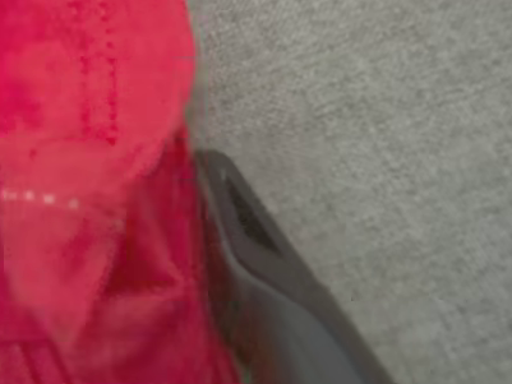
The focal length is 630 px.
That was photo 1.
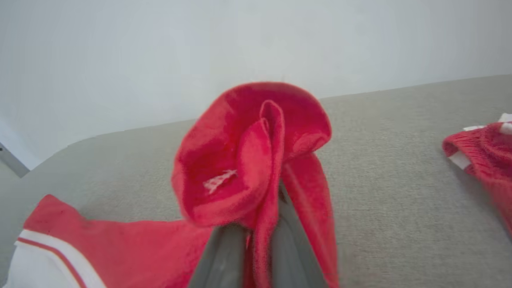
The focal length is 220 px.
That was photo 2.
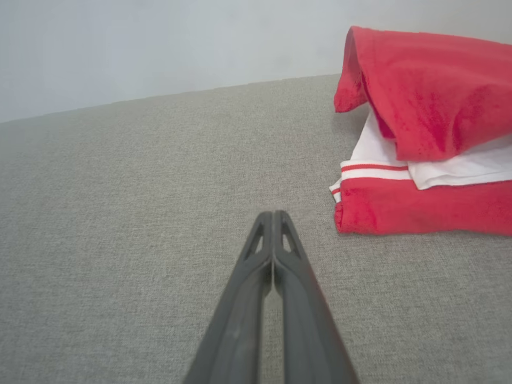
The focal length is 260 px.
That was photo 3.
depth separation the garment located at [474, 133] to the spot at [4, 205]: 0.100 meters
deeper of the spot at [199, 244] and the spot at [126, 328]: the spot at [199, 244]
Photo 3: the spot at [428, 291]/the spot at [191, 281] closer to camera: the spot at [428, 291]
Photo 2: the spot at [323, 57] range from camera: 0.457 meters
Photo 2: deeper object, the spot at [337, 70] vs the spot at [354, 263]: the spot at [337, 70]
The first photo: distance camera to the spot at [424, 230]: 0.092 meters
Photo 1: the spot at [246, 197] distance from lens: 0.090 meters
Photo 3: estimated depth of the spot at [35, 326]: 0.146 meters
